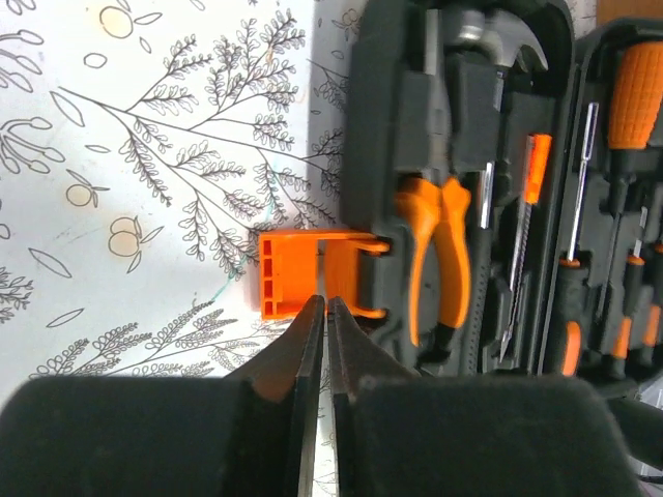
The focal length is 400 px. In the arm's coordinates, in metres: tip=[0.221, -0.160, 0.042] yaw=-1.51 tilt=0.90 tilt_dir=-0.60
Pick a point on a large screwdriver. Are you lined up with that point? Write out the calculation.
Large screwdriver: at (565, 333)
Going straight down, the gripper lands at: (293, 291)
Error right in the picture: about 0.194 m
Error up in the picture: about -0.059 m
Picture right, in the arm's axes = (cos(yaw), sin(yaw)) = (cos(-1.51), sin(-1.51)) = (0.061, -0.998)
Picture up, in the arm's axes = (-sin(yaw), cos(yaw)) = (0.998, 0.061)
Move = error right * picture right + error up * picture up = 0.194 * (0.061, -0.998) + (-0.059) * (0.998, 0.061) = (-0.047, -0.197) m
Target = tip + move = (0.221, -0.160) + (-0.047, -0.197) = (0.174, -0.357) m
Length of the move = sqrt((-0.047)^2 + (-0.197)^2) = 0.203 m
Lined up (within 0.02 m)? 0.203 >= 0.02, so no
